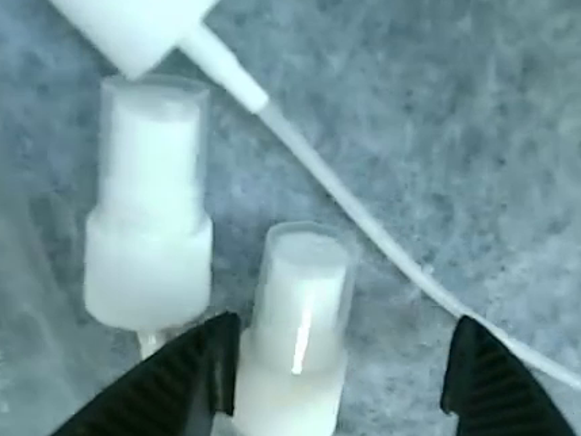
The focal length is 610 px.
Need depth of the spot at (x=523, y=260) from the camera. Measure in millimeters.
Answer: 121 millimeters.
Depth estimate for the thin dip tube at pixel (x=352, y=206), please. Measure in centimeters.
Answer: 11.8 centimeters.
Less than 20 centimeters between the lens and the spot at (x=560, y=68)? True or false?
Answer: True.
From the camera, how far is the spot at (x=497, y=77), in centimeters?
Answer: 10.7 centimeters.
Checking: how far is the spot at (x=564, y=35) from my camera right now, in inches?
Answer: 4.1 inches.
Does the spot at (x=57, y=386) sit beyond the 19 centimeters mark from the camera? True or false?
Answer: False.
